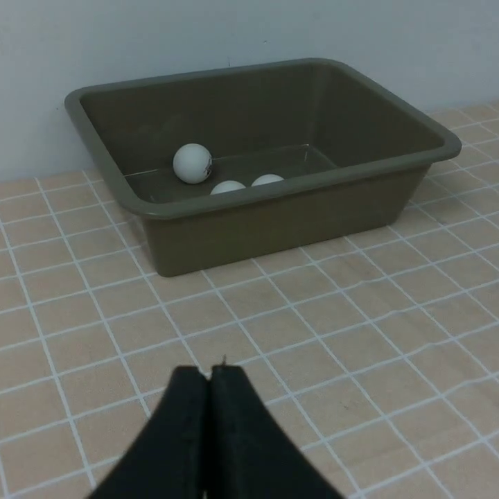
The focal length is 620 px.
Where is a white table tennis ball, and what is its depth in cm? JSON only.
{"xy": [190, 161], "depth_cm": 61.4}
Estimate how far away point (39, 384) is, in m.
0.430
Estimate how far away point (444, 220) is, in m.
0.613
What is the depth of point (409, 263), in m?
0.554
